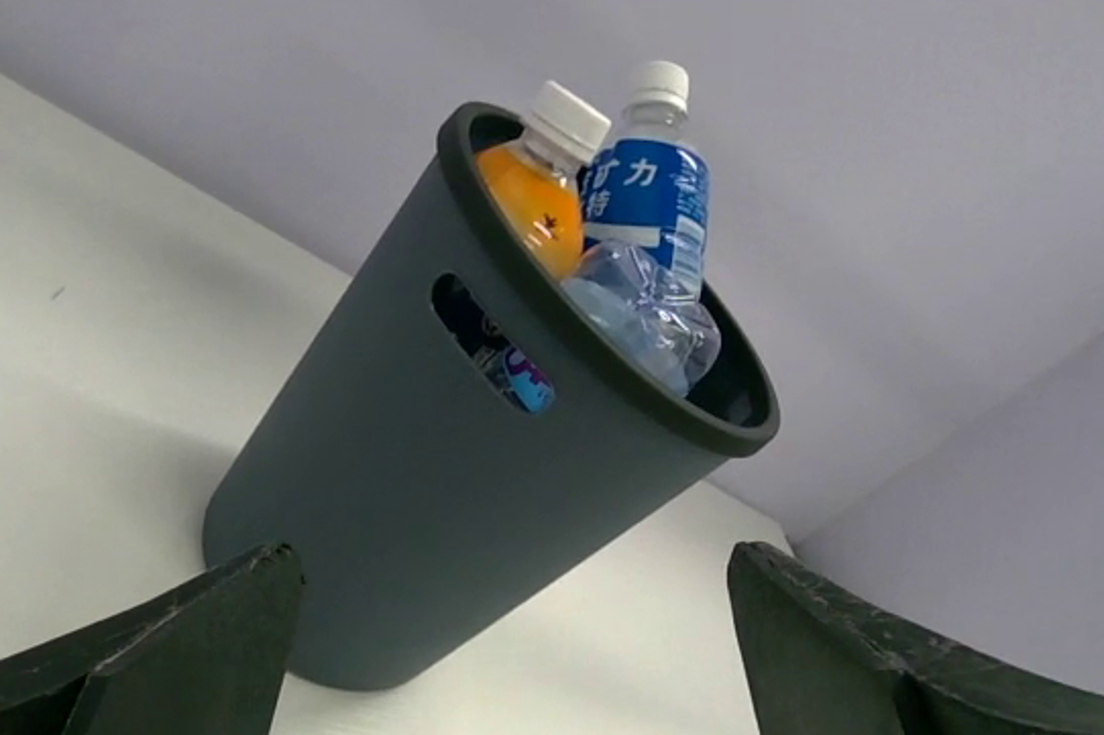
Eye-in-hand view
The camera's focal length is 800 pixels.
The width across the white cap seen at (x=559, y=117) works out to 0.02 m.
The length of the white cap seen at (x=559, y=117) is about 0.03 m.
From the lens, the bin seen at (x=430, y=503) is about 0.33 m away.
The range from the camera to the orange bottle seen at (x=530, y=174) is 0.30 m.
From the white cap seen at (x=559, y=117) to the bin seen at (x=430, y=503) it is 0.16 m.
